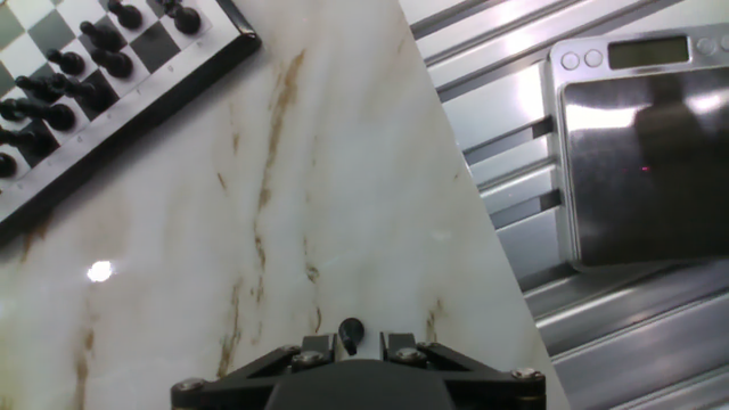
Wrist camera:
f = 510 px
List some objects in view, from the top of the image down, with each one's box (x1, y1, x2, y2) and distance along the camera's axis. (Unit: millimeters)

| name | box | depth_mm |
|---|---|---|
| chess board | [0, 0, 261, 245] | 295 |
| black chess piece | [80, 22, 124, 52] | 294 |
| silver digital scale | [547, 24, 729, 270] | 277 |
| black chess piece | [47, 49, 85, 75] | 294 |
| black chess piece | [91, 49, 133, 79] | 291 |
| black chess piece | [50, 74, 108, 110] | 296 |
| black chess piece | [15, 76, 62, 104] | 295 |
| black chess piece | [17, 99, 75, 131] | 294 |
| black chess piece | [0, 99, 25, 122] | 295 |
| black chess piece | [0, 128, 54, 156] | 299 |
| black chess piece | [0, 153, 17, 178] | 299 |

